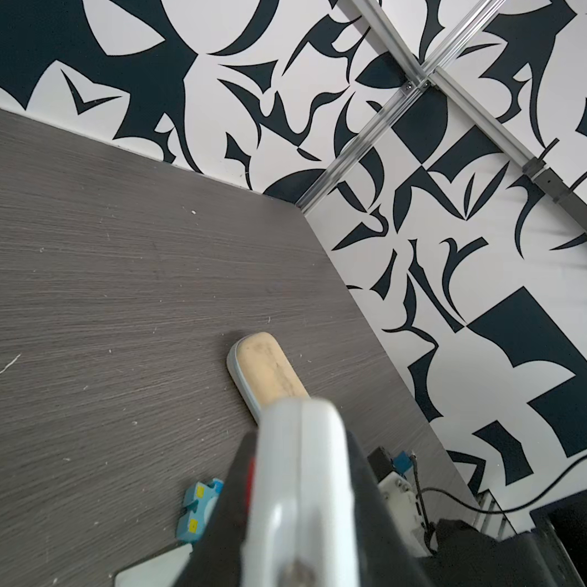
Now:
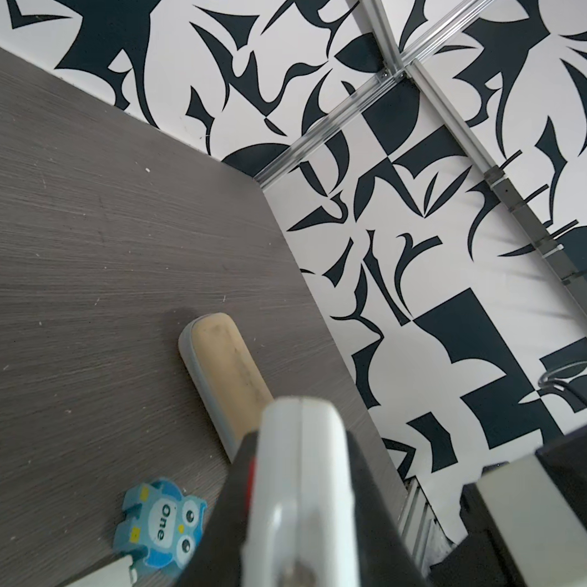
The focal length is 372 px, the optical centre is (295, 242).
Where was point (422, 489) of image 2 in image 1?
[497, 503]
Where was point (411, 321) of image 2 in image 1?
[465, 327]
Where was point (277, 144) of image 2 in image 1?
[313, 170]
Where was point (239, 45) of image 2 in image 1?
[264, 89]
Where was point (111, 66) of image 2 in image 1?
[157, 129]
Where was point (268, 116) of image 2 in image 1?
[300, 146]
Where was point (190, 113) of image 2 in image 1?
[228, 156]
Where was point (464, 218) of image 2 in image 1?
[508, 216]
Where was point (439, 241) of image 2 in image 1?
[485, 242]
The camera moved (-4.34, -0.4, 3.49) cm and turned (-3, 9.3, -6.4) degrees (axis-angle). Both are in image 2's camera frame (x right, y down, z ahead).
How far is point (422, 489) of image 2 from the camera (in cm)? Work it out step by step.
Same point in image 1: (497, 503)
Lens distortion: small, but non-square pixels can throw off triangulation
Depth ≈ 75.1 cm
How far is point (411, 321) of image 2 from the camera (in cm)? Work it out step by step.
Same point in image 1: (465, 327)
Lens distortion: small, but non-square pixels can throw off triangulation
Depth ≈ 80.1 cm
